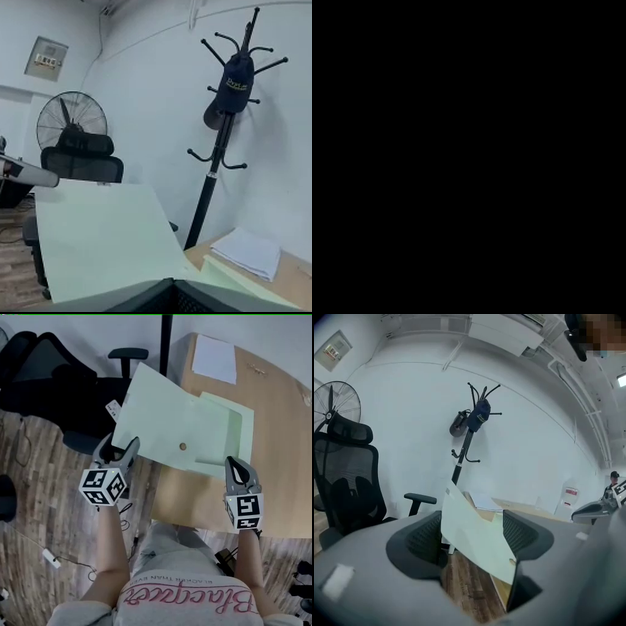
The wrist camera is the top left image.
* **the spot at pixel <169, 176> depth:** 1081 mm.
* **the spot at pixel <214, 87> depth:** 955 mm.
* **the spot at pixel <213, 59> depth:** 995 mm.
